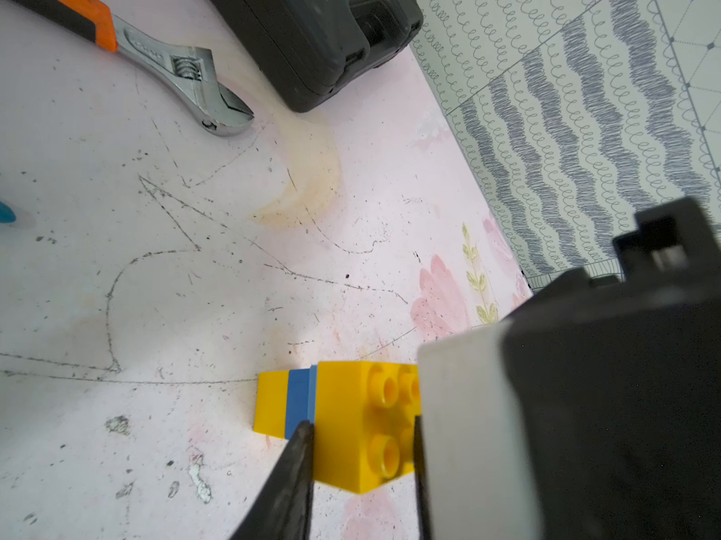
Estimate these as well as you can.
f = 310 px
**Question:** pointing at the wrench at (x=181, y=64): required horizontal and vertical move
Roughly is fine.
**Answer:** left by 119 mm, up by 107 mm

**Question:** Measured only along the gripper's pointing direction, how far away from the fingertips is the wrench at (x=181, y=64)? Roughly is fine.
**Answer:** about 171 mm

